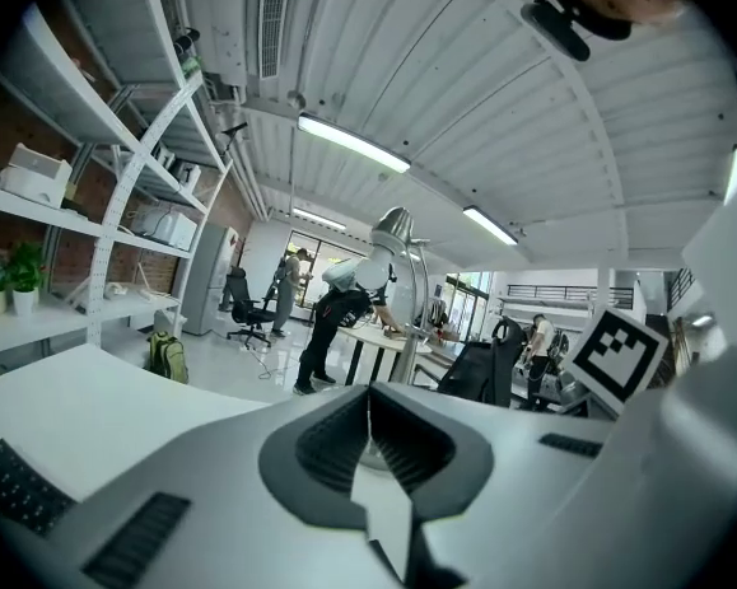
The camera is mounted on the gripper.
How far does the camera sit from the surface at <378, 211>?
385.6 centimeters, roughly.
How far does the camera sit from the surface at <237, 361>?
189.8 centimeters, roughly.
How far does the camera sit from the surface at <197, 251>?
198.4 centimeters, roughly.
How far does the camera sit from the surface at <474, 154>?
172.4 centimeters, roughly.
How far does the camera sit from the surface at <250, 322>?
248.1 centimeters, roughly.
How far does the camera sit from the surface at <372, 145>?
160.3 centimeters, roughly.
